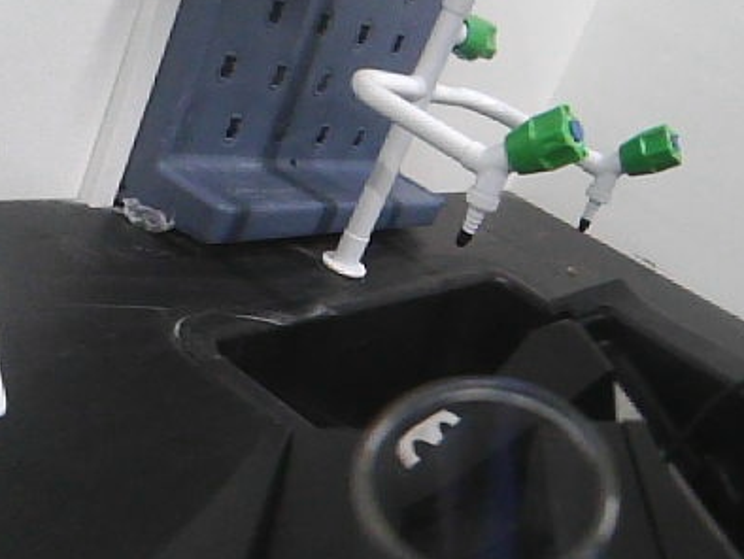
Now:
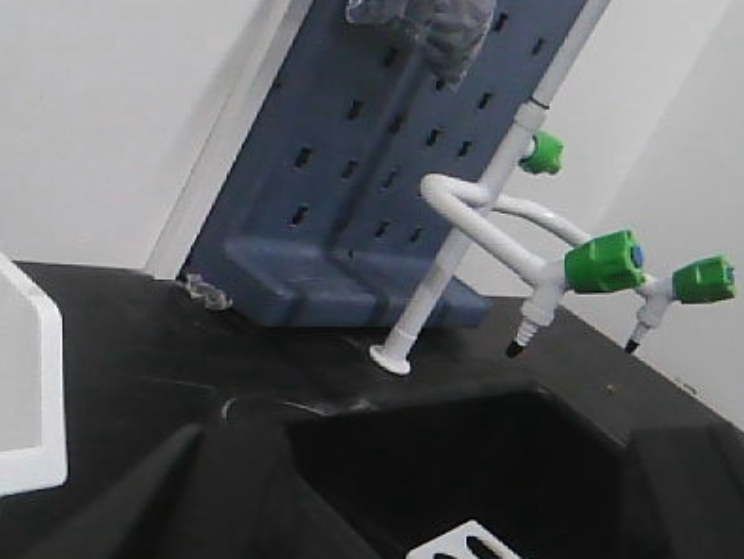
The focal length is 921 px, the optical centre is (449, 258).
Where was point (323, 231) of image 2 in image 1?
[261, 142]
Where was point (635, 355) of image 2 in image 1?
[589, 234]
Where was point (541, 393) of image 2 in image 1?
[500, 283]
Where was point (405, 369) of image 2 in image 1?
[360, 272]
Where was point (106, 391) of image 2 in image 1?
[50, 323]
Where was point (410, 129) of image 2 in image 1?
[338, 27]
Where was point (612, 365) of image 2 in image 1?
[570, 247]
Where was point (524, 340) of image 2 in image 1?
[472, 228]
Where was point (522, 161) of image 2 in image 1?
[455, 48]
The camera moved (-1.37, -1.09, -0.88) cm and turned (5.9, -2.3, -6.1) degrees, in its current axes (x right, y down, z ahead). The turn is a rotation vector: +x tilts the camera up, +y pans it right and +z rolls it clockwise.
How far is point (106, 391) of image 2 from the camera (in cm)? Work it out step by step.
In image 1: (50, 323)
Lens distortion: small
With the camera's turn undone = (50, 323) rotated by (-5.9, 2.3, 6.1) degrees = (80, 376)
Parallax in x = 80 - 106 = -26 px
Pixels from centre = 80 - 449 = -369 px
Depth = (focal length * move right - pixels from centre * move ahead) / parallax = (921 * (-1.37) - (-369) * (-0.88)) / (-26) = (-1261.77 - 324.72) / (-26) = -1586.49 / (-26) = 61.0 cm
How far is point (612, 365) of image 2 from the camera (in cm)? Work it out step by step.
In image 1: (570, 247)
Lens distortion: small
With the camera's turn undone = (570, 247) rotated by (-5.9, 2.3, 6.1) degrees = (604, 357)
Parallax in x = 604 - 612 = -8 px, too small to triangulate
Depth: about 134.6 cm
